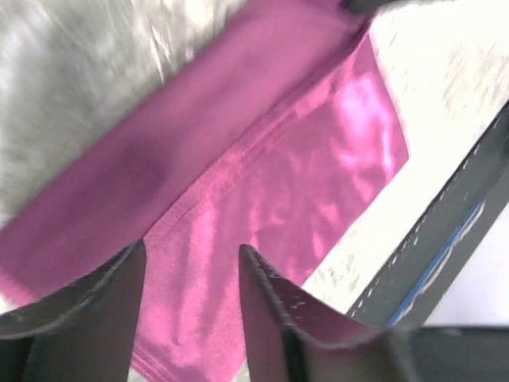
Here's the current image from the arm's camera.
1. Lateral offset, tool tip to the soft maroon-purple cloth napkin at 217,135 in inches?
Right by 0.4 inches
2. gripper pushed 2 inches where it points... still short of the soft maroon-purple cloth napkin at 217,135?
(1) Yes
(2) No
(1) Yes
